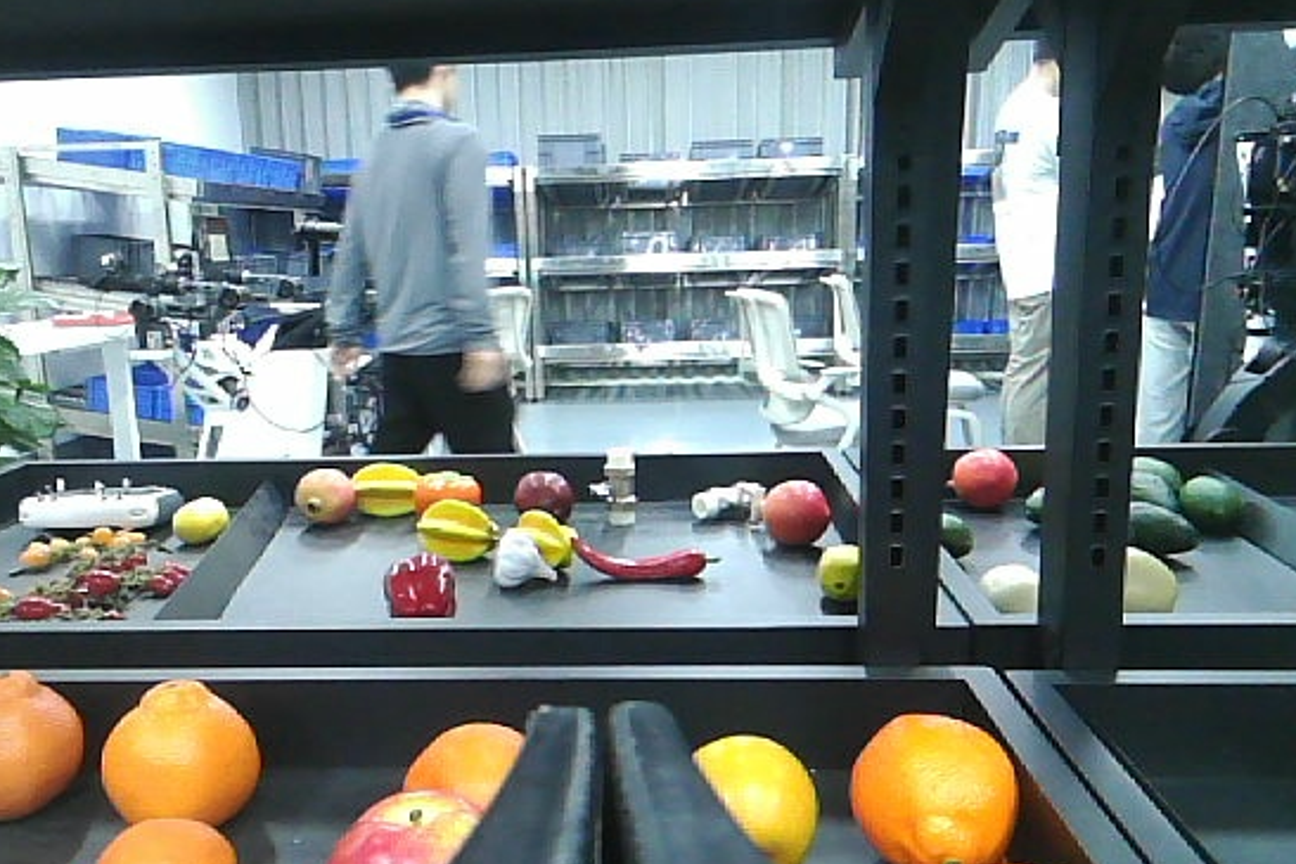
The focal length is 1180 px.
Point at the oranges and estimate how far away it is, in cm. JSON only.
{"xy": [932, 796], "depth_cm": 64.6}
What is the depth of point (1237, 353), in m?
2.337
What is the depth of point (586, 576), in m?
1.248
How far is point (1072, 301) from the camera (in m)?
0.773
